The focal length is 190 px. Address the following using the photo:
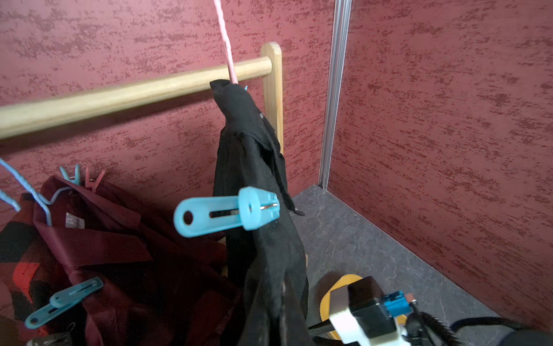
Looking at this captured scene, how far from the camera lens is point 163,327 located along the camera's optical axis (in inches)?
10.37

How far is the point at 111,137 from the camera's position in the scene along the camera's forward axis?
39.6 centimetres

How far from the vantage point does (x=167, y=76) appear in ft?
0.886

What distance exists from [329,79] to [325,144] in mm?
248

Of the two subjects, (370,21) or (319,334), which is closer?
(319,334)

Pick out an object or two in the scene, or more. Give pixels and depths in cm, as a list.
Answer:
- maroon shirt (119,248): 25.8 cm
- teal clothespin (64,300): 17.6 cm

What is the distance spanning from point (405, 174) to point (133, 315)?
723mm

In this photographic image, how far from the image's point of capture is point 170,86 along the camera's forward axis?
270 millimetres

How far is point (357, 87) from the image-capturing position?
0.652m

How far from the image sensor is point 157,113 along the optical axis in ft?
1.396

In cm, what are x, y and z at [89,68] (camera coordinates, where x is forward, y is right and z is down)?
(33.4, -31.9, -16.7)

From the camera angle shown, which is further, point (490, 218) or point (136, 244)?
point (490, 218)

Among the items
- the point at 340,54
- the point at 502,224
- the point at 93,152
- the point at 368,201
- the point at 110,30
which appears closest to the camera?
the point at 110,30

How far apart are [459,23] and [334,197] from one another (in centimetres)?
61.9

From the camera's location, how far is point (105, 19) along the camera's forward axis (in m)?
0.320

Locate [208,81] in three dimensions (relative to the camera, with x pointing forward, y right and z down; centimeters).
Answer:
(29.8, -10.1, -13.0)

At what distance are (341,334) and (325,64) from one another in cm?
68.6

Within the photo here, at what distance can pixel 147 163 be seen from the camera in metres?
0.458
